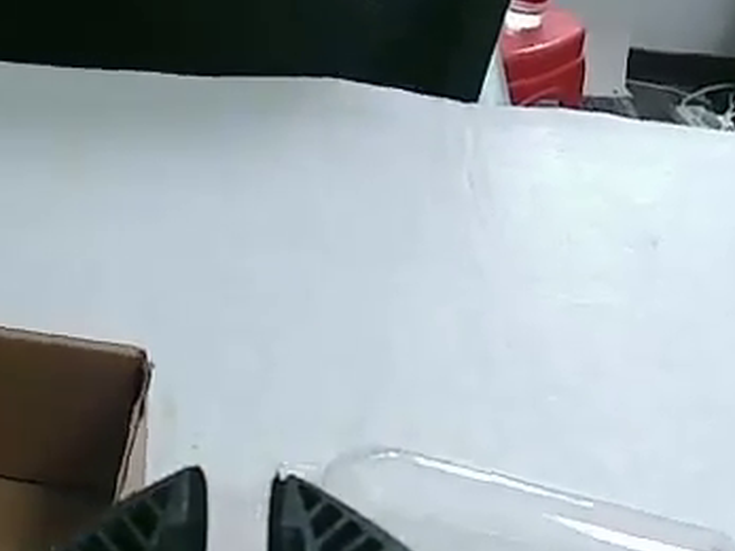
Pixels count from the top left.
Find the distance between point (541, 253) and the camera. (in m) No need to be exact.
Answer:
0.40 metres
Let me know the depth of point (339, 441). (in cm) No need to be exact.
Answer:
29 centimetres
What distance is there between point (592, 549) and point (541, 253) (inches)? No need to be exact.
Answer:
6 inches
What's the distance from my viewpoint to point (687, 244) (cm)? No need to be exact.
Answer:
42 centimetres
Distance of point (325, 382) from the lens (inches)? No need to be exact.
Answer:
12 inches
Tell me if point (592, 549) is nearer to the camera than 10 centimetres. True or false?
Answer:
False
